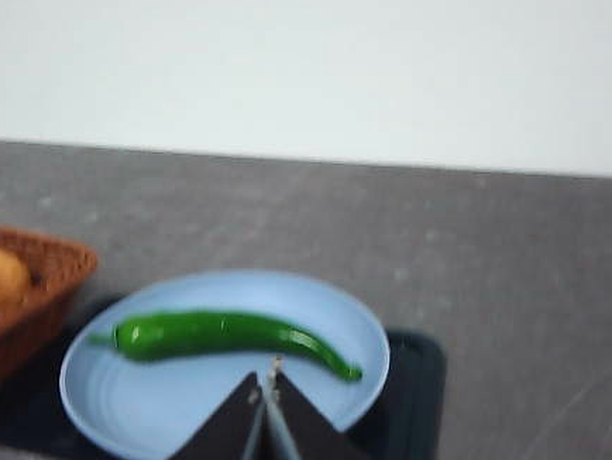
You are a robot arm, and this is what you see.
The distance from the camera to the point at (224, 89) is 0.784 metres.
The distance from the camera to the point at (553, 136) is 0.714 metres.
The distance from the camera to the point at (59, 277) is 0.414 metres.
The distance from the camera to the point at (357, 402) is 0.354 metres.
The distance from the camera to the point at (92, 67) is 0.813 metres.
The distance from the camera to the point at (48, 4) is 0.788 metres.
